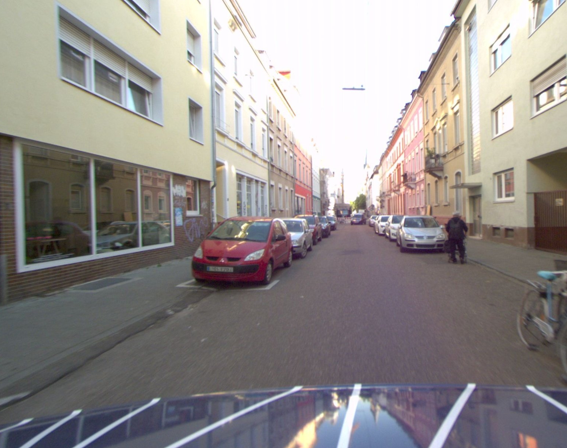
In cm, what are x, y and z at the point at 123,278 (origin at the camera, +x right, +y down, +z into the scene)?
(-380, 135, 957)

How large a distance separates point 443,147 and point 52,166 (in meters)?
19.7

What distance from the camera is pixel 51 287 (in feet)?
25.1

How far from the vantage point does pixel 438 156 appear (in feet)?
67.5

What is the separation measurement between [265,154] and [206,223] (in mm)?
10596

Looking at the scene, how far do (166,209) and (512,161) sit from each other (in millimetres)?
12251

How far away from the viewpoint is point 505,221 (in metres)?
11.8

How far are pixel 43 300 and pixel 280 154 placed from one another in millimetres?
22168

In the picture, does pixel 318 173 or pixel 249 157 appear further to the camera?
pixel 318 173

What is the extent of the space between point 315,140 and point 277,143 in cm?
2759

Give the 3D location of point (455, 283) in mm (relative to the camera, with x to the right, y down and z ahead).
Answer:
(4042, 1421, 7226)

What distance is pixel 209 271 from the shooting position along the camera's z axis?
7404mm

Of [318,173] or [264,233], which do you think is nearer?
[264,233]

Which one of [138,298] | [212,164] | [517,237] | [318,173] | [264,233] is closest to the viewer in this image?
[138,298]

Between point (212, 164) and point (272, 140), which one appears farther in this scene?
point (272, 140)

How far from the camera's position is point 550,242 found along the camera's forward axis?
9382 millimetres

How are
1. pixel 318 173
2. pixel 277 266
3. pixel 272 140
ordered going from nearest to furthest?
pixel 277 266, pixel 272 140, pixel 318 173

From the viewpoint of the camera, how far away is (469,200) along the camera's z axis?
1589 cm

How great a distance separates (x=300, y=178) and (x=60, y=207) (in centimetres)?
2517

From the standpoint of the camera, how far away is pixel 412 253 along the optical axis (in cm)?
1278

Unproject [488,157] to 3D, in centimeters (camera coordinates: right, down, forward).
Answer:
(909, -295, 1323)

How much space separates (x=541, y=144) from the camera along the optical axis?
358 inches

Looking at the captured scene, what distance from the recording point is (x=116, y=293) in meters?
8.00
